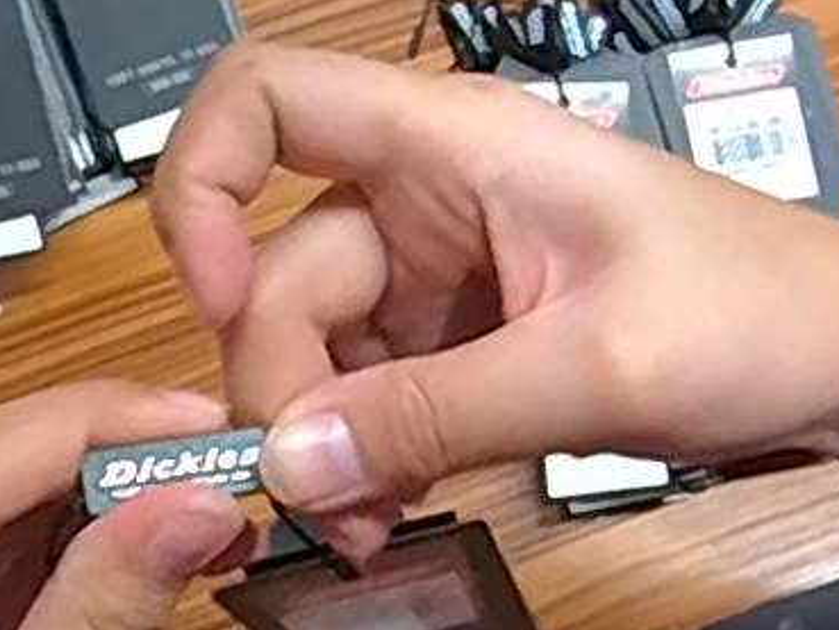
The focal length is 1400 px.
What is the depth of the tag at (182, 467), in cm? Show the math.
Opposite edges: (78, 484), (262, 460)
Real size ≈ 2.7 cm
Apparent size = √((262 − 78)² + (484 − 460)²) = 186 px
Distance = focal length × real size ÷ apparent size = 1400 × 2.7 ÷ 186 = 20.3 cm
